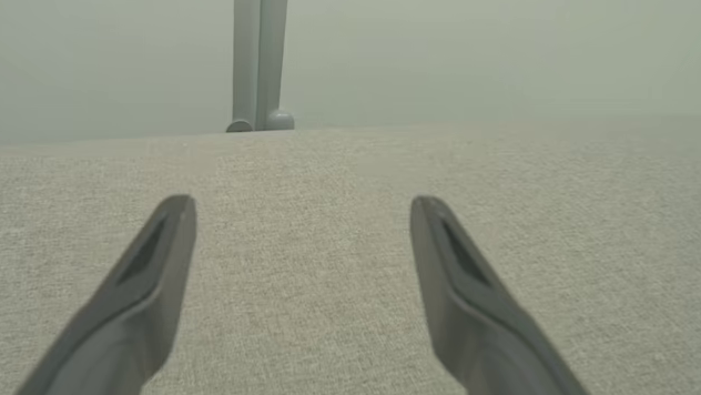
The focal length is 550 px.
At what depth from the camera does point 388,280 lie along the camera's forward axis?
26.9cm

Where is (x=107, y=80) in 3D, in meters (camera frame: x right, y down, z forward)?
(-0.295, -0.143, 0.626)

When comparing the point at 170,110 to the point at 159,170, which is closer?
the point at 159,170

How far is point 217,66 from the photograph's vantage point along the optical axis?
0.67 meters

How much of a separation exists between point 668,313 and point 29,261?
12.23 inches

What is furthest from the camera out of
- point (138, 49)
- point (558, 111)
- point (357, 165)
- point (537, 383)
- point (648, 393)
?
point (558, 111)

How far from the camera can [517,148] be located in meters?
0.44

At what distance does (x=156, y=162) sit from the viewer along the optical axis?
0.34 m

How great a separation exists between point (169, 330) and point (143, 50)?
614mm

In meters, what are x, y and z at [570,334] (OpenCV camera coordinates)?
(0.098, 0.062, 0.258)

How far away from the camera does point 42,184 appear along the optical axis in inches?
11.92

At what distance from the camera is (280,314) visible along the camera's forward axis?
0.783 ft

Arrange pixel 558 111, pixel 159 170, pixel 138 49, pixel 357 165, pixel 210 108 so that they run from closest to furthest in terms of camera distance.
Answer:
pixel 159 170, pixel 357 165, pixel 138 49, pixel 210 108, pixel 558 111

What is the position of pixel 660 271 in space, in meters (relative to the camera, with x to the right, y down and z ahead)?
(0.166, 0.039, 0.311)

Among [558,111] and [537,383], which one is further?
[558,111]

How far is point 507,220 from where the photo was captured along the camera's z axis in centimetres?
33.2

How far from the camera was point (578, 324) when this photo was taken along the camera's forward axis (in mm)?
264

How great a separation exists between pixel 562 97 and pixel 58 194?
0.81m

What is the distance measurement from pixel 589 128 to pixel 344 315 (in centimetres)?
35.2

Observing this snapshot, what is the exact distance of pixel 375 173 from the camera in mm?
364

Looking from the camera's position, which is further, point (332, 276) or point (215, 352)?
point (332, 276)

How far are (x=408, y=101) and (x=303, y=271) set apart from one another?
586mm

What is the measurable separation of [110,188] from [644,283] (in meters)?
0.30
